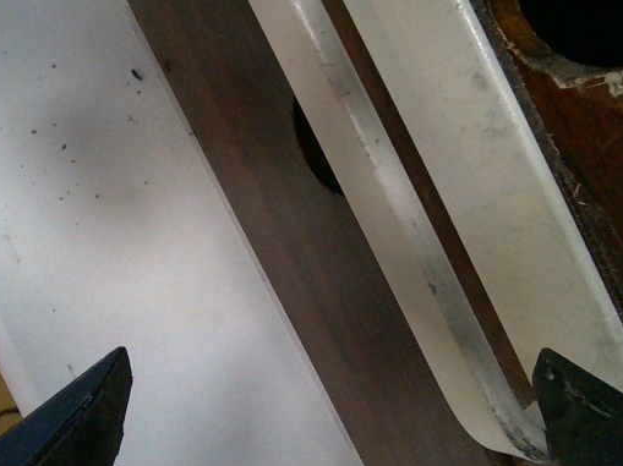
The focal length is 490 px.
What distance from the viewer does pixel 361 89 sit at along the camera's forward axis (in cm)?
9.7

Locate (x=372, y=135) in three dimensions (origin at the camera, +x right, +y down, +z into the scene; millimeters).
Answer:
(12, -19, 97)

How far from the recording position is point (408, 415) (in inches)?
7.45

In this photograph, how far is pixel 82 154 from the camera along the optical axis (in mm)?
236

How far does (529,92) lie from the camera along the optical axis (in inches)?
4.09

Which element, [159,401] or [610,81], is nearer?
[610,81]

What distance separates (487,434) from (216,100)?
17.1cm

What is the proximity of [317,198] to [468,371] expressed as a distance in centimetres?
9.3

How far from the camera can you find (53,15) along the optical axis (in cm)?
24.4

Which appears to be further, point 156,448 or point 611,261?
point 156,448

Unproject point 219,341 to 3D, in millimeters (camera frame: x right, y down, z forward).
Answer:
(-47, 56, 245)

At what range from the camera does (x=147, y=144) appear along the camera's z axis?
0.823 feet

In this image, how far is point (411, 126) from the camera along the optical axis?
0.391 ft

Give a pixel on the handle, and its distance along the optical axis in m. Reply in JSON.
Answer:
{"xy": [380, 196], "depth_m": 0.098}

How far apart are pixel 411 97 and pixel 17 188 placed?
0.192 m

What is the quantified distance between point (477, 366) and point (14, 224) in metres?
0.210

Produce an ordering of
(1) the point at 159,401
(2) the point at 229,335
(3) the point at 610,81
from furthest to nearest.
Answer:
(2) the point at 229,335, (1) the point at 159,401, (3) the point at 610,81

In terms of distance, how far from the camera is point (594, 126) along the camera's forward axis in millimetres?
96
